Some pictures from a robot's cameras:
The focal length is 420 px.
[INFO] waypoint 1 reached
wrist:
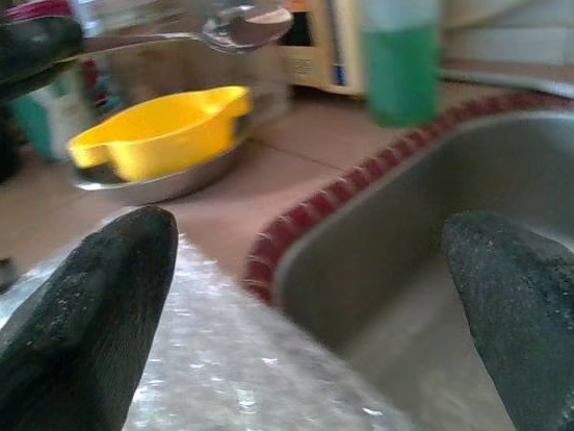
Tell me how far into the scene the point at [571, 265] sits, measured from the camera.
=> Approx. 0.072 m
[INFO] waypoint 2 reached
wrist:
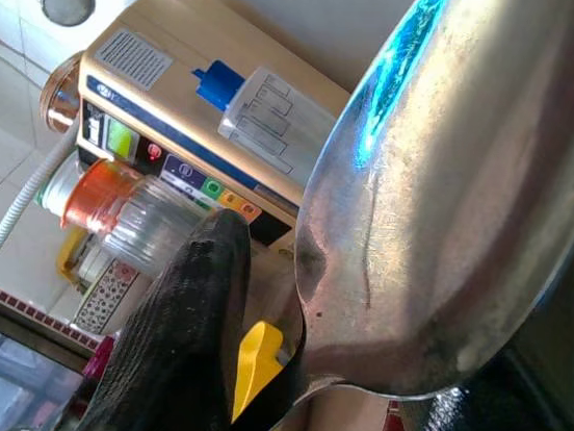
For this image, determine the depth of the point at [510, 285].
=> Approx. 0.073 m
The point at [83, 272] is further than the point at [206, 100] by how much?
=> Approx. 0.454 m
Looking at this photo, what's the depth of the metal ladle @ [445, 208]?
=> Approx. 0.079 m
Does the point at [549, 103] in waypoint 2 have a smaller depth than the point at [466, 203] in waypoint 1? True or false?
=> True
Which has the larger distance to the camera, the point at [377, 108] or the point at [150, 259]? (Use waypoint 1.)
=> The point at [377, 108]
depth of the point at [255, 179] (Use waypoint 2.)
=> Approx. 0.342 m
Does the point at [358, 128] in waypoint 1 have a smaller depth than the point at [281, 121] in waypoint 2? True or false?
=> False
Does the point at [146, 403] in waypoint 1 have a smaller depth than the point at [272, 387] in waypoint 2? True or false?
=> False
